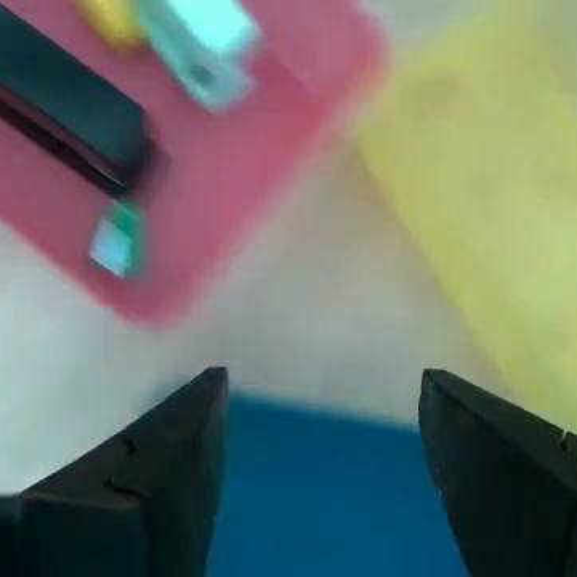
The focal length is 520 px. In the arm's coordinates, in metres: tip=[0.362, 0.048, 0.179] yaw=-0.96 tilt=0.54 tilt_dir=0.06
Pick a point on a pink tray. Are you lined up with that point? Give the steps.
Pink tray: at (238, 153)
Going straight down, the gripper lands at: (191, 363)
Error right in the picture ≈ 0.024 m
Error up in the picture ≈ 0.120 m
Picture right, in the arm's axes = (cos(yaw), sin(yaw)) = (cos(-0.96), sin(-0.96)) = (0.574, -0.819)
Picture up, in the arm's axes = (-sin(yaw), cos(yaw)) = (0.819, 0.574)
Move = error right · picture right + error up · picture up = 0.024 · (0.574, -0.819) + 0.120 · (0.819, 0.574) = (0.112, 0.049) m
Goal = tip + move = (0.362, 0.048) + (0.112, 0.049) = (0.474, 0.097) m
Distance to move = √(0.112² + 0.049²) = 0.122 m
Lined up (within 0.02 m)? 0.122 ≥ 0.02, so no
